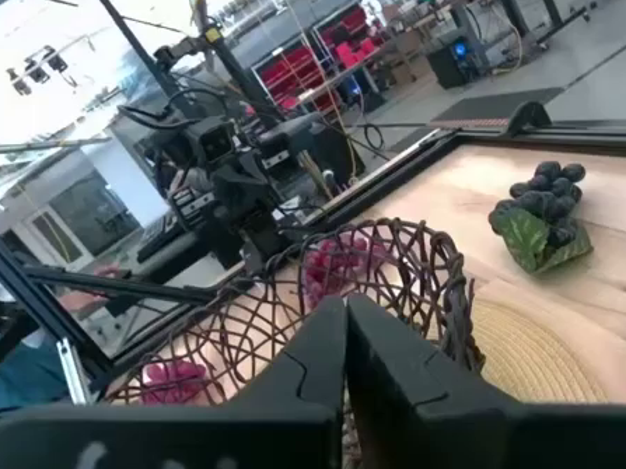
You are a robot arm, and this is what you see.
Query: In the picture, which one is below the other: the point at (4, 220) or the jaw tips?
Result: The jaw tips.
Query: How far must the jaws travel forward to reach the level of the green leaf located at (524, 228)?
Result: 25 cm.
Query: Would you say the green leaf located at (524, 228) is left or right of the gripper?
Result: Right.
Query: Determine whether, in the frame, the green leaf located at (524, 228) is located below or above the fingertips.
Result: Above.
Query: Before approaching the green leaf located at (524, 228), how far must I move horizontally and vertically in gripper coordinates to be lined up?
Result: 17 cm right, 7 cm down.
